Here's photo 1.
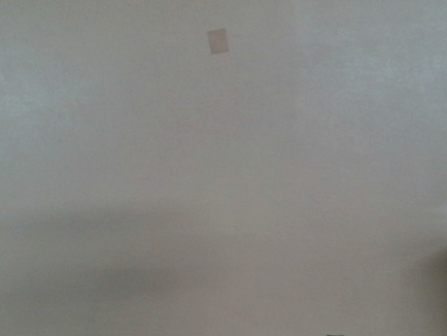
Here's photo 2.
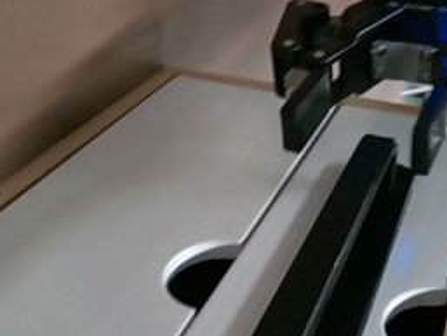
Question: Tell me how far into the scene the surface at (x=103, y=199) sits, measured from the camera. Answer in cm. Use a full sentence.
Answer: From the lens, the surface at (x=103, y=199) is about 30.2 cm away.

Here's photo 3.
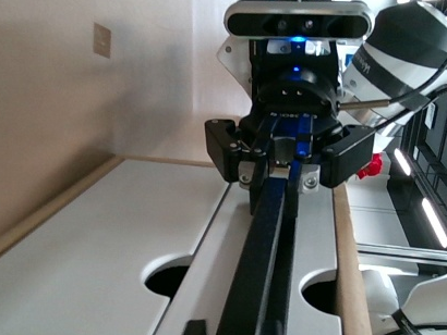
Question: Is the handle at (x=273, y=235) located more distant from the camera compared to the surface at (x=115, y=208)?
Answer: Nope.

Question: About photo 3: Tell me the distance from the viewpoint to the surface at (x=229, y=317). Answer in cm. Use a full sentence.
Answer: The surface at (x=229, y=317) has a depth from the camera of 15.1 cm.

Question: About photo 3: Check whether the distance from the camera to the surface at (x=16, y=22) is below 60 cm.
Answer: Yep.

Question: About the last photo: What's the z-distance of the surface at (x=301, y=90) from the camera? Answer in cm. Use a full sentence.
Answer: The depth at the surface at (x=301, y=90) is 31.8 cm.

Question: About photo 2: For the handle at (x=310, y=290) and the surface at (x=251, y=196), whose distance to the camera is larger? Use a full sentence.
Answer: Of the two, the handle at (x=310, y=290) and the surface at (x=251, y=196), the farther is the surface at (x=251, y=196).

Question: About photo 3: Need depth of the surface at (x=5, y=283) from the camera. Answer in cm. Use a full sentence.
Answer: The surface at (x=5, y=283) sits 21.9 cm from the camera.

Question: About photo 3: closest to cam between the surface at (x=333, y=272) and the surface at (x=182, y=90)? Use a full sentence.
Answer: Weighing the surface at (x=333, y=272) against the surface at (x=182, y=90) for camera distance, the nearer is the surface at (x=333, y=272).

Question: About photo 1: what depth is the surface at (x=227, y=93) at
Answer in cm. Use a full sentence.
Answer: Measured from the camera, the surface at (x=227, y=93) is 53.4 cm away.

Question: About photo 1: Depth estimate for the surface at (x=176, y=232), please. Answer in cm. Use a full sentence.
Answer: The distance between the lens and the surface at (x=176, y=232) is 55.7 cm.

